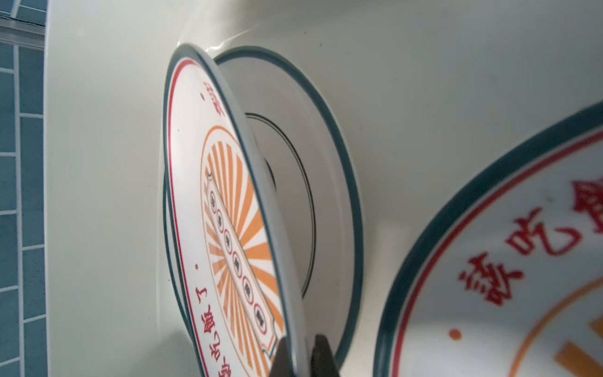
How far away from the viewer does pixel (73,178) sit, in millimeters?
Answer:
214 mm.
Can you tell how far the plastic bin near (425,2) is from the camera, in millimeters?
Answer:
94 mm.
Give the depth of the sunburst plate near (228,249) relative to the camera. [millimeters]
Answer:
162 mm.
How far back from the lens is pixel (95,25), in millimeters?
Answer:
175 mm.
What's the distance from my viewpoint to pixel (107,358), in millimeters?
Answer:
255 mm.
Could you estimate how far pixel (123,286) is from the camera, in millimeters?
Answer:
253 mm.
